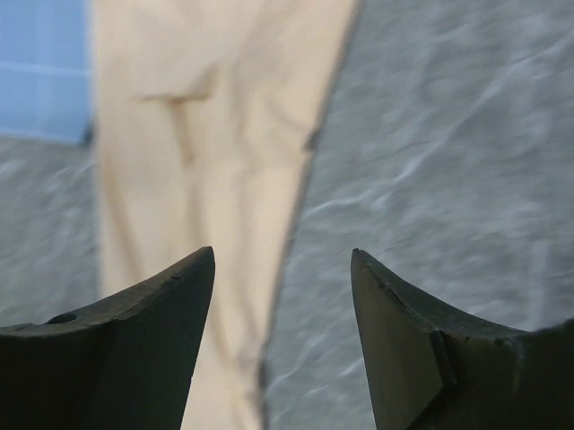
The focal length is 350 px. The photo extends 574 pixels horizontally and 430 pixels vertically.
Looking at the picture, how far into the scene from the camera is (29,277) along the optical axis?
470 millimetres

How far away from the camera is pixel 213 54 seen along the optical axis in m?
0.34

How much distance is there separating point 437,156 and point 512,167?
0.205 feet

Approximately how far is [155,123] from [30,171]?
0.21 m

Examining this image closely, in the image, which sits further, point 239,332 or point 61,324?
point 239,332

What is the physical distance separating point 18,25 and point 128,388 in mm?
522

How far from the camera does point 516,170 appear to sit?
0.30 metres

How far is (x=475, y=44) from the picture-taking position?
0.30 metres

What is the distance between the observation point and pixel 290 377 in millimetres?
384

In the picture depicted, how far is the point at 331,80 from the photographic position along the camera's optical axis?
13.04 inches

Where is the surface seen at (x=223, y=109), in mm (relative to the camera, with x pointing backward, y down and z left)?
(-350, -103, 70)

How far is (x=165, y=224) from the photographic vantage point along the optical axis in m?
0.39

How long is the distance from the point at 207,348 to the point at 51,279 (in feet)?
0.78

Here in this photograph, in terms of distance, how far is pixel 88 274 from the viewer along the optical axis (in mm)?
441

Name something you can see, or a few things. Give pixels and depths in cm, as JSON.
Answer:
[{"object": "strip", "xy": [206, 134], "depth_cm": 36.0}]

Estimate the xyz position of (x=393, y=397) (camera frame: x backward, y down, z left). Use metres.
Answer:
(-0.085, 0.045, -0.024)

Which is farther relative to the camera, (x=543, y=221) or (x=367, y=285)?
(x=543, y=221)

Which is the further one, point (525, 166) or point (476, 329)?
point (525, 166)
